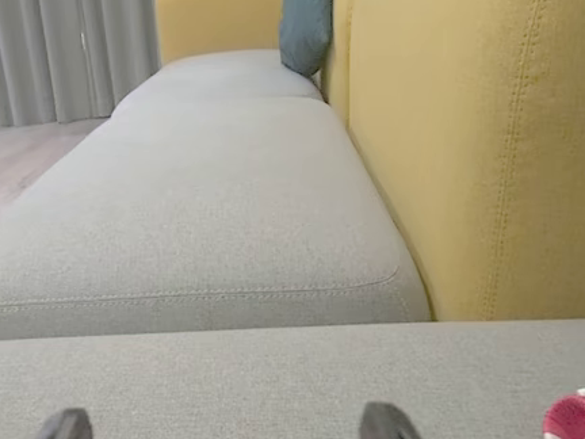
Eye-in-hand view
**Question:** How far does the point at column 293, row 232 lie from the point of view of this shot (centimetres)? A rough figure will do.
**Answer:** 76 centimetres

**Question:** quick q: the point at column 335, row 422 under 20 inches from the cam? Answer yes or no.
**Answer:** yes

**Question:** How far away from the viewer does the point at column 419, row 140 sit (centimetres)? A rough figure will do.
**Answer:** 83 centimetres

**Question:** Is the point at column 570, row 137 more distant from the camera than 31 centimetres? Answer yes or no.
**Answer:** yes

